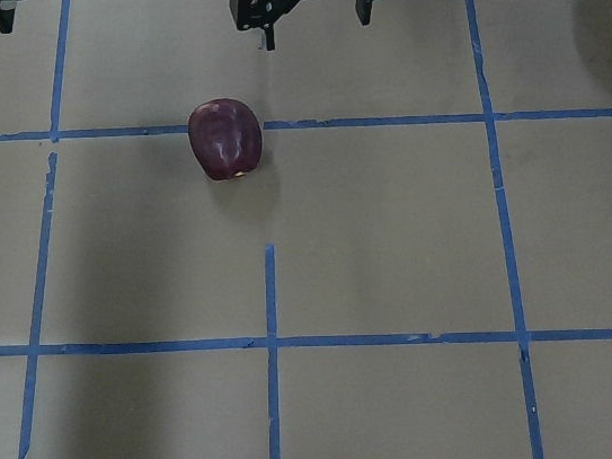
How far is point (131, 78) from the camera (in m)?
0.915
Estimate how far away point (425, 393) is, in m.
0.760
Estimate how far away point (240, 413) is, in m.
0.762
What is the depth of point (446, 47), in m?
0.909
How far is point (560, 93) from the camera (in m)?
0.876
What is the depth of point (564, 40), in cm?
91.0
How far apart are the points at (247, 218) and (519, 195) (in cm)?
28.9
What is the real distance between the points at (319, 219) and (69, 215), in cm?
27.0
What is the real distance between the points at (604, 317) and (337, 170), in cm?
30.2
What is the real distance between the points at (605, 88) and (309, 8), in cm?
34.6
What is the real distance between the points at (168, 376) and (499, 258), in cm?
35.5
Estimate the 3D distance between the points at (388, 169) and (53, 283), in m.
0.376
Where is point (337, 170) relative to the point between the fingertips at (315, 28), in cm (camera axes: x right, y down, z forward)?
3.5, 13.8, 12.5
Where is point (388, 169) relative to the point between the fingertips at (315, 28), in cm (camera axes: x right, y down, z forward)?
9.0, 13.6, 12.2
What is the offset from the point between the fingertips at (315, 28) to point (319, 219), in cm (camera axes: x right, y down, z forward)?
1.3, 18.8, 10.1
